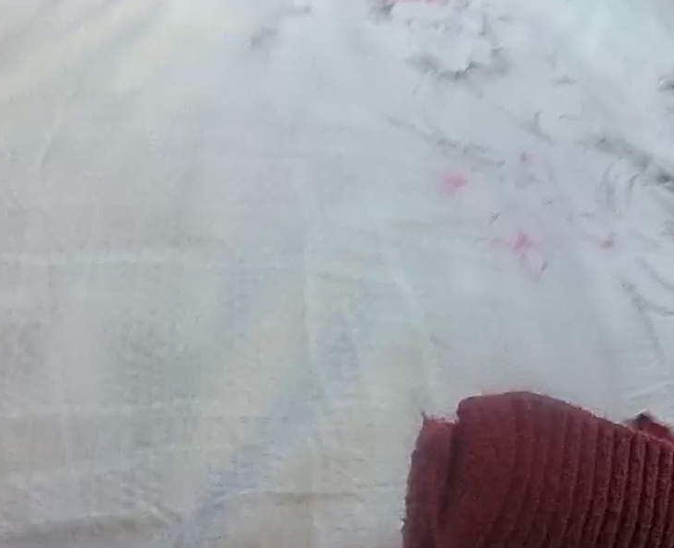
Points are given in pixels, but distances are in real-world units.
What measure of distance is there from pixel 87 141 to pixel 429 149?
0.226 meters

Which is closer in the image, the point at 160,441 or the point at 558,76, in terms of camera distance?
the point at 160,441

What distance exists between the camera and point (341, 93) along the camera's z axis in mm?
412

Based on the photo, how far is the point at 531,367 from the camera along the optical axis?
0.291m

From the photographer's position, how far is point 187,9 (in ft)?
1.455

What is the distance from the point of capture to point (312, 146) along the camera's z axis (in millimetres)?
362

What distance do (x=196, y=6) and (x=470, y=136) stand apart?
0.261m

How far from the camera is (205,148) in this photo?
0.336 m

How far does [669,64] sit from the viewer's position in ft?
2.115

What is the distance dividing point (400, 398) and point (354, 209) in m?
0.124

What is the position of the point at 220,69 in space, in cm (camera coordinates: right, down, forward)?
(-8.7, -15.4, 39.6)

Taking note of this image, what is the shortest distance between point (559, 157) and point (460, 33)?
18.3 centimetres

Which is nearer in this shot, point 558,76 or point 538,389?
point 538,389

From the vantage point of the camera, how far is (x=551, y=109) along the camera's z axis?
483 millimetres

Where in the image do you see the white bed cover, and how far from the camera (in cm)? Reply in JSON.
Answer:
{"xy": [127, 245], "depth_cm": 27.6}

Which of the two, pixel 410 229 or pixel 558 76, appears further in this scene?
pixel 558 76

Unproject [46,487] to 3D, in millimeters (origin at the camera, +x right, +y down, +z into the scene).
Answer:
(-116, 73, 189)

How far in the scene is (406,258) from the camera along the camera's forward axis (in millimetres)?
320
